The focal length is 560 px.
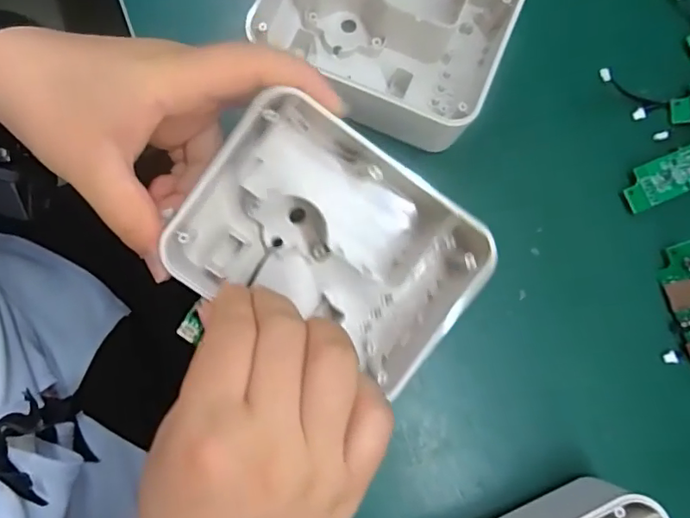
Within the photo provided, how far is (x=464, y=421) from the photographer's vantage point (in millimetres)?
298

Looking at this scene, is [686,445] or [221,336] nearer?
[221,336]

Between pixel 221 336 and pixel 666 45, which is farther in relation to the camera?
pixel 666 45

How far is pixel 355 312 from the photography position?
29.1cm

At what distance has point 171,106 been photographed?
0.236 meters

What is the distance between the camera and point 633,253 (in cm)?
32.2

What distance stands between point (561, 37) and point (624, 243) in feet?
0.409

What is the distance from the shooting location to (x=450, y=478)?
292 millimetres

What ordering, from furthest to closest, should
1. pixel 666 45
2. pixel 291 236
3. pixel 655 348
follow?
pixel 666 45 > pixel 655 348 > pixel 291 236

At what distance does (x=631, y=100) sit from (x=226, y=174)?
237 mm

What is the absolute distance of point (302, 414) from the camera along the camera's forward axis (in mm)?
194

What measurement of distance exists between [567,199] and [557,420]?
0.390ft

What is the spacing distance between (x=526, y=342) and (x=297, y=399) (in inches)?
6.36

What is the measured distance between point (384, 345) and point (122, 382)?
0.698ft

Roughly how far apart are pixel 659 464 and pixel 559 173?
0.156 metres

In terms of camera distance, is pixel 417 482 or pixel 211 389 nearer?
pixel 211 389

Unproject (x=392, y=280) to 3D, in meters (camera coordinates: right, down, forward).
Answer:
(0.023, 0.011, 0.290)

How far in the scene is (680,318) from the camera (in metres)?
0.312

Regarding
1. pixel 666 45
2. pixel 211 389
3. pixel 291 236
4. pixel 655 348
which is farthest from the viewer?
pixel 666 45

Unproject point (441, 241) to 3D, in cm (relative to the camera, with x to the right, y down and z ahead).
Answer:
(4.7, -0.9, 28.1)

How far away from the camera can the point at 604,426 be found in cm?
30.0

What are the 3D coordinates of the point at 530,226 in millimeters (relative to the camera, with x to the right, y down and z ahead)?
(101, -18, 319)

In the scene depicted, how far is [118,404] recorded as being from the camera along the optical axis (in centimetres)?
38.3
